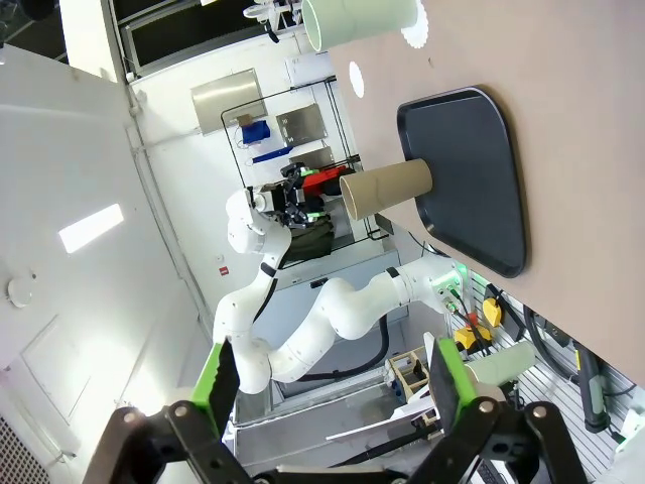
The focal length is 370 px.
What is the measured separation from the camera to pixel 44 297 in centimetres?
210.9

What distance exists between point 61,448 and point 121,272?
1.936 meters

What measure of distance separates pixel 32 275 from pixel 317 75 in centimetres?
359.2

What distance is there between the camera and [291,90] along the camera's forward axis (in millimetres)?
4072

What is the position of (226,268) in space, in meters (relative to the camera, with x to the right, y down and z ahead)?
(-1.122, 0.201, 4.727)

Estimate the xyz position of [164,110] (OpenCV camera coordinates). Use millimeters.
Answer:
(-1855, -1804, 4151)

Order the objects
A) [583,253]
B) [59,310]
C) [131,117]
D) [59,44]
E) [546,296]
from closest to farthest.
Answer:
[583,253]
[546,296]
[59,310]
[59,44]
[131,117]

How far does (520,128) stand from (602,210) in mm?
149

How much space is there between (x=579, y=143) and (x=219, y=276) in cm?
473.4

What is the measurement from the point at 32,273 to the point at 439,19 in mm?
2712

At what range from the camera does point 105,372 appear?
8.301ft

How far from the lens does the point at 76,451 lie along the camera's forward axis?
1.787 m

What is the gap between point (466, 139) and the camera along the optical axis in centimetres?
51.4

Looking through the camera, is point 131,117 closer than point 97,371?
No

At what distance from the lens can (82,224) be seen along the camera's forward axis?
2828 mm

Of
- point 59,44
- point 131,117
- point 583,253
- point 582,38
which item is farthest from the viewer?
point 131,117

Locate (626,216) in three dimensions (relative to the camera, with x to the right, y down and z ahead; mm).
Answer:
(294, -35, 251)

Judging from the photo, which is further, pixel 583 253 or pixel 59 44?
pixel 59 44

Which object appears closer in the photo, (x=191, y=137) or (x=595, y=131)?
(x=595, y=131)

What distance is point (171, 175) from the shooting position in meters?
4.395

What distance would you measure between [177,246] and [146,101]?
1.960 metres

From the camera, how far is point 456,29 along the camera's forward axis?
420 millimetres

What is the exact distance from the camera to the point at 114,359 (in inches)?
107.34
